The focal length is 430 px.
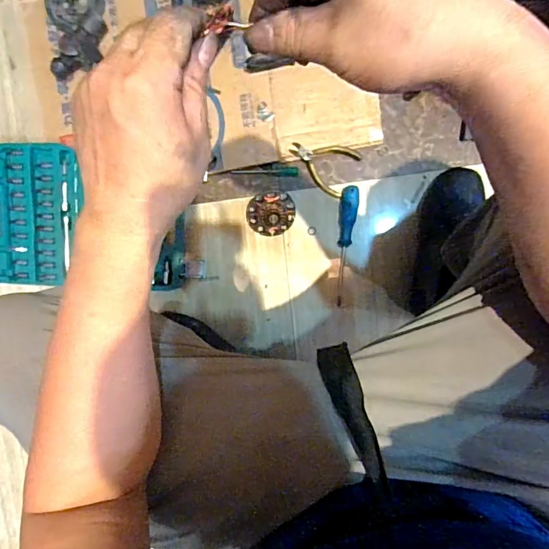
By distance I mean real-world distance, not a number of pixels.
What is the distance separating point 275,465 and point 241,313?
1.382 feet

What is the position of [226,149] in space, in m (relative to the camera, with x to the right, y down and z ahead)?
(-0.087, -0.207, 0.768)

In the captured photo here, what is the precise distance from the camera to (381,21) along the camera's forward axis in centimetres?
21.8

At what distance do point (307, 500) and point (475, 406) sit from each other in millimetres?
165

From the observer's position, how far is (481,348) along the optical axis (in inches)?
13.98

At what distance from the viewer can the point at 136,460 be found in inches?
11.84

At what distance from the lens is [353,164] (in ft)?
2.558

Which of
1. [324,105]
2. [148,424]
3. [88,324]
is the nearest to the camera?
[88,324]

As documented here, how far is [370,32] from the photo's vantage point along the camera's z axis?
0.729 ft

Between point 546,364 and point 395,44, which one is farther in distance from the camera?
point 546,364

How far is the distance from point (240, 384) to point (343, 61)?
0.265 meters

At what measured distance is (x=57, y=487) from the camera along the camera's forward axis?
270 mm

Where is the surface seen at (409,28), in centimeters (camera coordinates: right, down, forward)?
(6.0, -10.9, 21.7)

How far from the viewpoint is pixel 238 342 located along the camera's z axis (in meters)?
0.779

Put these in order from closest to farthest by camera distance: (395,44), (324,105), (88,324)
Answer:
(395,44)
(88,324)
(324,105)

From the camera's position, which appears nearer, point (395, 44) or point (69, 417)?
point (395, 44)

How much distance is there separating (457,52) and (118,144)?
0.568ft

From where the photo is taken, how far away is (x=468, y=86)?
0.752 ft

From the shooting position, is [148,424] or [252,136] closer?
[148,424]

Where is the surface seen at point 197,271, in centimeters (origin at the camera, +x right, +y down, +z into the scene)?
(-14.4, 0.1, 78.3)

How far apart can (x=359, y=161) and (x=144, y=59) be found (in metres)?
0.590

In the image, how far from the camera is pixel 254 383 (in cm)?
38.7

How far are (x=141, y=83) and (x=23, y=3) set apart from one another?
2.553ft
